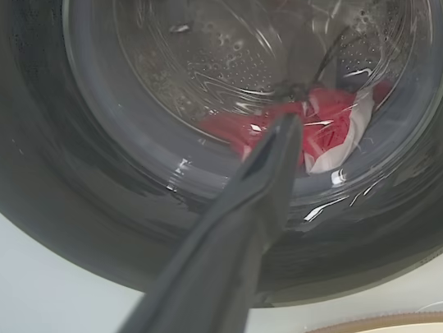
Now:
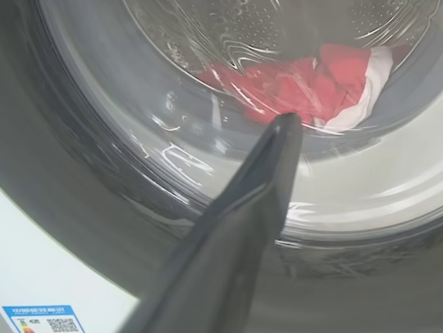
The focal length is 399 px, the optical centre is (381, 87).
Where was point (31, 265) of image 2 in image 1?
[43, 310]
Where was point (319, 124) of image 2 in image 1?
[310, 161]
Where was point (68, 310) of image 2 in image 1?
out of view
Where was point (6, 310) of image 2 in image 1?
out of view
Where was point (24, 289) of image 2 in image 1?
out of view
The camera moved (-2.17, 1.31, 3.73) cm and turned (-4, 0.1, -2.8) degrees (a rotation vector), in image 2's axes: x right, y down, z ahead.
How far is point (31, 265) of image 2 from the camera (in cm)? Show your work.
Same point in image 1: (43, 310)
Lens distortion: too large to triangulate
Depth by eye ≈ 37.6 cm
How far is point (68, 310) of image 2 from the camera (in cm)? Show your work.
Same point in image 1: out of view, so can't triangulate
Depth by eye ≈ 41.6 cm
